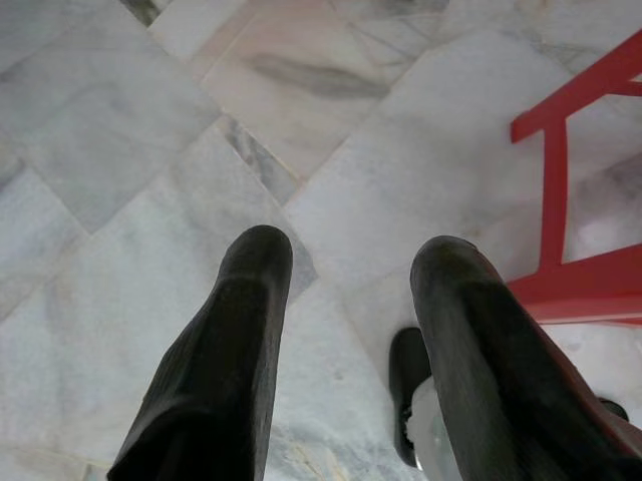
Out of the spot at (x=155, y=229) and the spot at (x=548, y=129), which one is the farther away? spot at (x=155, y=229)
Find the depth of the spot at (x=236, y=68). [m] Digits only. 0.730
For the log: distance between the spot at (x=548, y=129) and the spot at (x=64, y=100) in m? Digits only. 0.843
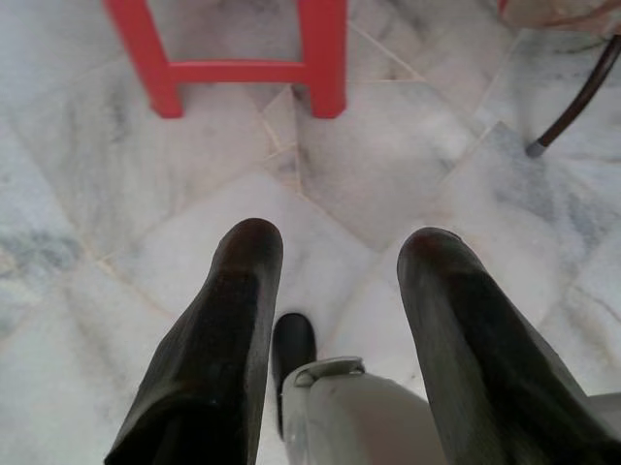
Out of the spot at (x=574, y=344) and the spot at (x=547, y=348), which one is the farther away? spot at (x=574, y=344)
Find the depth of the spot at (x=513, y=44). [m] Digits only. 0.746
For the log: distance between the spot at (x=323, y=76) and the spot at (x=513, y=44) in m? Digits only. 0.422
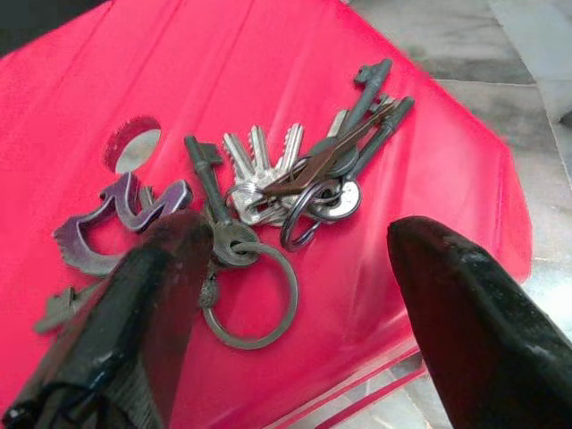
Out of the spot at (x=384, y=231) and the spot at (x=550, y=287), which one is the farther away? spot at (x=550, y=287)
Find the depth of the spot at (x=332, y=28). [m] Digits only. 0.176
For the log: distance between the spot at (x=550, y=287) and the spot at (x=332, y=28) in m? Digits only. 0.523
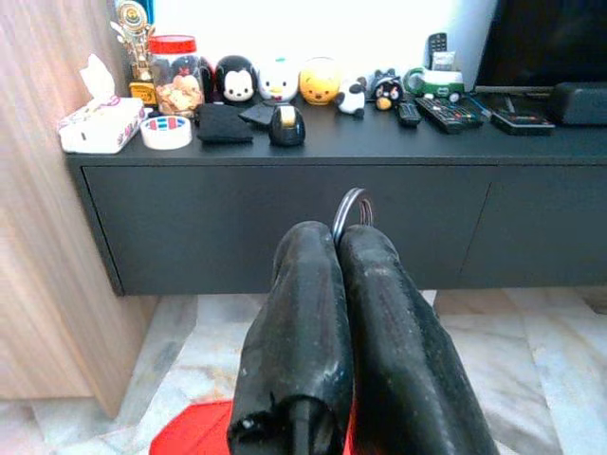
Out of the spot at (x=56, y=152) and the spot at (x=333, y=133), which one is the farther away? spot at (x=333, y=133)
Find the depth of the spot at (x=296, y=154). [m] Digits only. 0.706
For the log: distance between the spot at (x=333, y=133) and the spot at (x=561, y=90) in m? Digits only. 0.523
